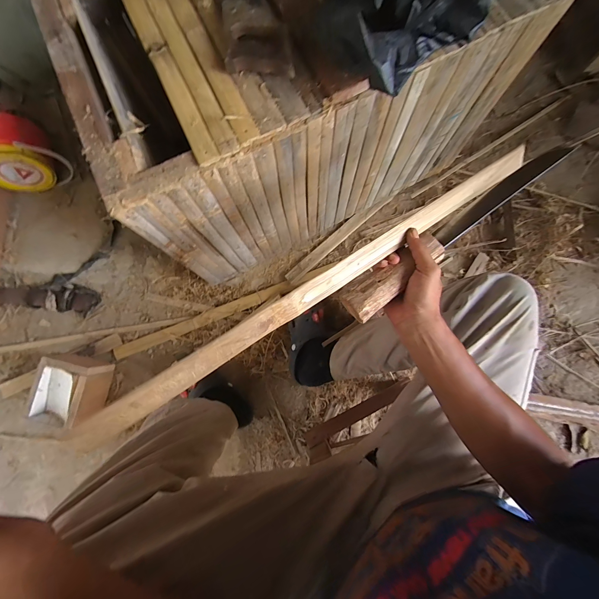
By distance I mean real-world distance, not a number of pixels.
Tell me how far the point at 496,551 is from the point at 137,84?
0.955 meters

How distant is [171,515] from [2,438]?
746 mm

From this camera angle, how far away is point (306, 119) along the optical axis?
406mm

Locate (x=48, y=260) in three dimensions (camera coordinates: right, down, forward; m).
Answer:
(-0.745, -0.116, 0.831)

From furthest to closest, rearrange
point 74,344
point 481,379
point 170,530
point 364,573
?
point 74,344 → point 481,379 → point 170,530 → point 364,573

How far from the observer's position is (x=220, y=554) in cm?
33.3

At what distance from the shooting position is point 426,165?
733 mm

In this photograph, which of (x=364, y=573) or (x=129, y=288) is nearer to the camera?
(x=364, y=573)

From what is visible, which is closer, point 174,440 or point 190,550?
point 190,550

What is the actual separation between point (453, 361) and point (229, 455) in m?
0.628

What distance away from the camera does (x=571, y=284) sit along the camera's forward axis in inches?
30.67

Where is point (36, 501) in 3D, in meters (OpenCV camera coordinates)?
(-0.660, 0.508, 0.702)

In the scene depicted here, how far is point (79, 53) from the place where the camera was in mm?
447

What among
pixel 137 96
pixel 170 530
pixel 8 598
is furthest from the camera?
pixel 137 96

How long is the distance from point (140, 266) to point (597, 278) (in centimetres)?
130.3

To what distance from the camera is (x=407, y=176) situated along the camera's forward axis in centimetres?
74.3

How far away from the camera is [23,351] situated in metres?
0.789

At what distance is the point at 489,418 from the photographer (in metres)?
0.339

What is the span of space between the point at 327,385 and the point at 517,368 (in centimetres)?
42.3

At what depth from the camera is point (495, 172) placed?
40.8 cm

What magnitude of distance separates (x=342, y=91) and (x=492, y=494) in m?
0.603

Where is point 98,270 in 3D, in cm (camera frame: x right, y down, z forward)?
(-58.5, -8.5, 81.7)

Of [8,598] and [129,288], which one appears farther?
[129,288]
